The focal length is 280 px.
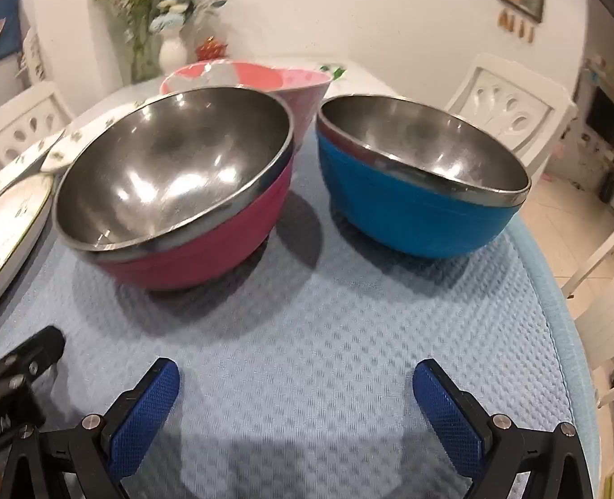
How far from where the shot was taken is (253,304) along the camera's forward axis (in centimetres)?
10.9

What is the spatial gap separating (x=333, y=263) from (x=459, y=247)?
59 mm

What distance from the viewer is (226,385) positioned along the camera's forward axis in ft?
0.28

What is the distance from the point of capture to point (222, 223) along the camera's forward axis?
8.1 centimetres

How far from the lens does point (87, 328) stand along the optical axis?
0.309 feet

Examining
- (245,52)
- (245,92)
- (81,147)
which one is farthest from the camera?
(245,52)

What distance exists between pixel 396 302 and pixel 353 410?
50 mm

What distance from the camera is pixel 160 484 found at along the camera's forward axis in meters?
0.06

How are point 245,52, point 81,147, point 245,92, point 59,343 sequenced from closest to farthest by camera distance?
point 59,343 → point 245,92 → point 81,147 → point 245,52

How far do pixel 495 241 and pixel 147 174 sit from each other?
0.697 feet

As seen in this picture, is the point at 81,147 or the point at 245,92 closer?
the point at 245,92

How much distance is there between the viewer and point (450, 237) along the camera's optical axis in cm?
10.6

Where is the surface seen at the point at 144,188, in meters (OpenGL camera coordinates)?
(-0.093, 0.038, -0.138)

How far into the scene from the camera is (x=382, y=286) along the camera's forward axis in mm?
117

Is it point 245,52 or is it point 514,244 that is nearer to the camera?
point 514,244

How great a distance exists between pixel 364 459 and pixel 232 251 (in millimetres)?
84

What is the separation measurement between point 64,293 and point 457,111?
0.82 meters

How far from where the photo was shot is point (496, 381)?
0.09 metres

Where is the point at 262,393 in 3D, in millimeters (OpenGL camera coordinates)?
(-15, -48, -84)

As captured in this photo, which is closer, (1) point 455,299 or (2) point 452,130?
(1) point 455,299

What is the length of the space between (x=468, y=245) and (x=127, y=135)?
0.19 meters

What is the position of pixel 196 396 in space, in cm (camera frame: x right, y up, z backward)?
(-3.8, -5.0, -8.1)

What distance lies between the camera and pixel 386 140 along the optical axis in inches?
6.25
